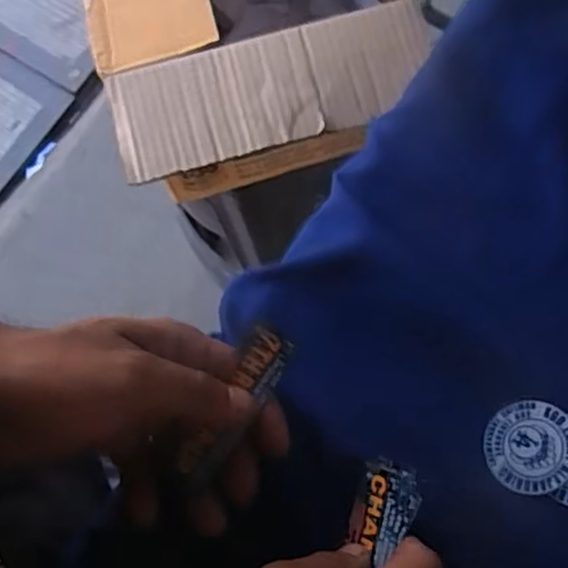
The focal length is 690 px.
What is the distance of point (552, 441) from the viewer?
321 millimetres

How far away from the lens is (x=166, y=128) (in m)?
0.58

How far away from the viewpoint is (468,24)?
40.9 cm

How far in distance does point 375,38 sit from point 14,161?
1.21 m

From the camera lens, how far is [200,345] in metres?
0.31

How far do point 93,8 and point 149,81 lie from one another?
79mm

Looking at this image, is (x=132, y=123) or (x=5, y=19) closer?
(x=132, y=123)

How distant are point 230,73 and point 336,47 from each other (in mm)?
90

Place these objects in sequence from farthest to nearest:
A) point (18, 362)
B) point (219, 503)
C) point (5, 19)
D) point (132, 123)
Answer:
point (5, 19)
point (132, 123)
point (219, 503)
point (18, 362)

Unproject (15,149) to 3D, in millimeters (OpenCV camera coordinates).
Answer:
(-582, -285, 1610)

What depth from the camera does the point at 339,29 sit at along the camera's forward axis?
1.949ft

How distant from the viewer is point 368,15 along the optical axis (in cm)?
59.5

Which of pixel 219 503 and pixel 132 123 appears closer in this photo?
pixel 219 503

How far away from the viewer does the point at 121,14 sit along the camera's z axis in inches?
24.86

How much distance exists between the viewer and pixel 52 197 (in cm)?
152.5

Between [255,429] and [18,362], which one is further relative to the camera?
[255,429]

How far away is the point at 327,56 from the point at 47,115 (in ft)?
3.90

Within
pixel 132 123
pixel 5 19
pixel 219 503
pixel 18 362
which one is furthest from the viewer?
pixel 5 19

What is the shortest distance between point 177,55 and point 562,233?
37.8 centimetres

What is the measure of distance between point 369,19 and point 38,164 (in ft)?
3.85

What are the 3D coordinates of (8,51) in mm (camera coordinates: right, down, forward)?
(-612, -512, 1681)

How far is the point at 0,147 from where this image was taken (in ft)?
5.29

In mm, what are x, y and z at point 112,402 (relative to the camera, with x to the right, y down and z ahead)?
(-67, 47, 272)
